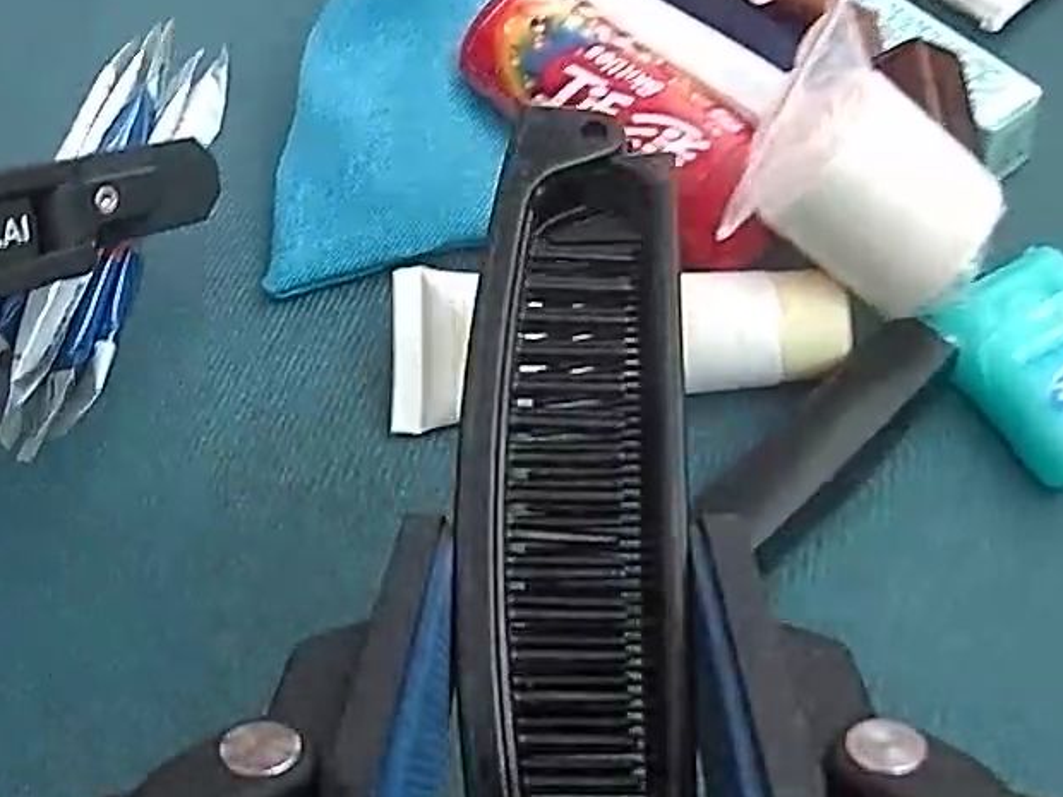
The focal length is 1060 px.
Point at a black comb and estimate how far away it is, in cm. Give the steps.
Position in the image: (576, 480)
Edges: (452, 497), (687, 490)
Size in the image = sqrt((687 - 452)^2 + (497 - 490)^2) = 235 px
Real size: about 2.6 cm
Distance = focal length * real size / size in the image = 1060 * 2.6 / 235 = 11.7 cm
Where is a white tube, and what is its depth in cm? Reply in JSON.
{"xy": [744, 328], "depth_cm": 21.4}
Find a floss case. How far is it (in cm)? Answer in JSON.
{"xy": [1062, 360], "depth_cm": 20.0}
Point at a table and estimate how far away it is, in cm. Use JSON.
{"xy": [174, 653], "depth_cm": 19.8}
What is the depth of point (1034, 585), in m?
0.185
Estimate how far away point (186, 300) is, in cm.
26.9
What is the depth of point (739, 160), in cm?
23.2
